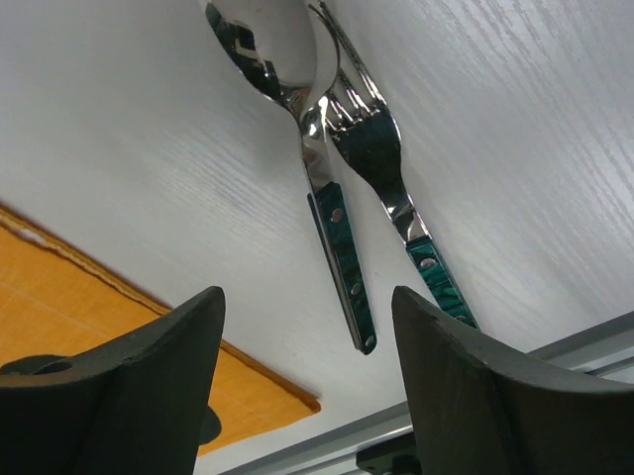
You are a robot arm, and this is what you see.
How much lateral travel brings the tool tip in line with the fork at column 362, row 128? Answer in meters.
0.021 meters to the right

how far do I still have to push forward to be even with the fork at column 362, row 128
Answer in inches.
1.7 inches

